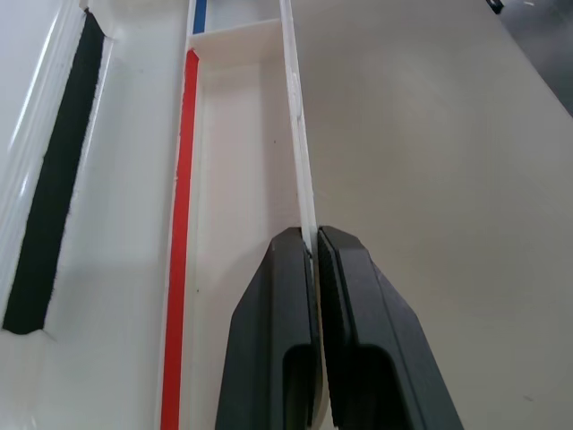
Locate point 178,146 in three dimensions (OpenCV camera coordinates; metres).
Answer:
(-0.039, -0.025, 0.128)

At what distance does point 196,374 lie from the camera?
0.313 feet

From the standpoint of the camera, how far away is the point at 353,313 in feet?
0.206

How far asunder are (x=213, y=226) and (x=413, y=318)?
0.071 meters

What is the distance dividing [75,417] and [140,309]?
32 mm

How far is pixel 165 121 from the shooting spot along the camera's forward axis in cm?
13.8

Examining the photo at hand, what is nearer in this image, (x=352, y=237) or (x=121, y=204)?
(x=352, y=237)

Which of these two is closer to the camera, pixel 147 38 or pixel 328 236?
pixel 328 236

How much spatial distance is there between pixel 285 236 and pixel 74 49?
0.375ft

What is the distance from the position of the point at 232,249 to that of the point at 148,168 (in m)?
0.046

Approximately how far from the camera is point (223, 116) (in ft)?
0.454

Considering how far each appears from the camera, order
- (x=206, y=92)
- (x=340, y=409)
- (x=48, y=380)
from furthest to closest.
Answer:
(x=206, y=92) > (x=48, y=380) > (x=340, y=409)

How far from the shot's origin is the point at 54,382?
0.100m

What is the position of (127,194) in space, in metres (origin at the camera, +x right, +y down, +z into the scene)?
(-0.056, -0.008, 0.124)

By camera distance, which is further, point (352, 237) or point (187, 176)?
point (187, 176)

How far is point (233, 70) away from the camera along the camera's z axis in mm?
149

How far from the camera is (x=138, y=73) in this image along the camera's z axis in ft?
0.487

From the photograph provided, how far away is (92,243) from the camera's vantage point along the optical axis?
0.381ft

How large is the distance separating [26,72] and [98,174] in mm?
39

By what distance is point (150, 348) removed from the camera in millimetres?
99

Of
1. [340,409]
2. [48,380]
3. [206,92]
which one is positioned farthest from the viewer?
[206,92]

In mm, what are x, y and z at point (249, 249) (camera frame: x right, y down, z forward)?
(-12, 10, 111)

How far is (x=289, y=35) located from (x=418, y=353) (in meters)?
0.114
